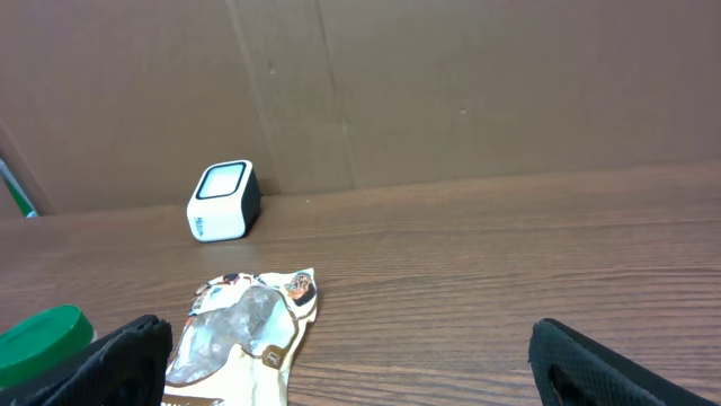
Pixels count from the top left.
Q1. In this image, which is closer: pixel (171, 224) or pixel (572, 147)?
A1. I'd say pixel (572, 147).

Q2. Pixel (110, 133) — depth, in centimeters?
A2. 74 cm or so.

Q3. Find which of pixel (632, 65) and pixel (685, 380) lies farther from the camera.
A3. Pixel (632, 65) is further.

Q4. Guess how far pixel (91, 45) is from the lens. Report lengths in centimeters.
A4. 66 cm, roughly.

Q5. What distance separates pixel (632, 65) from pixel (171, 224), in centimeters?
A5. 77 cm or so.

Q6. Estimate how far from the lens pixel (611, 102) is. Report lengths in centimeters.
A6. I'd say 52 cm.

